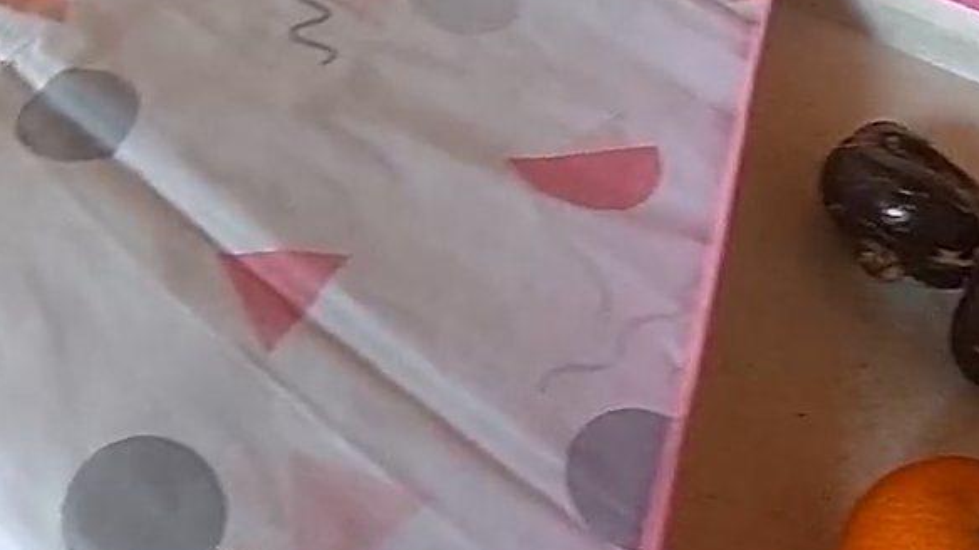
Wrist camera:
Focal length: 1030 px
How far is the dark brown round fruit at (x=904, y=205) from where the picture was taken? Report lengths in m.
Around 0.218 metres.
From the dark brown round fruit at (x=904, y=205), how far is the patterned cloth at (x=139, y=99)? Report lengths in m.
Around 0.176 metres.
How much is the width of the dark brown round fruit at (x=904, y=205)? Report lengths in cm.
Around 4.1 centimetres.
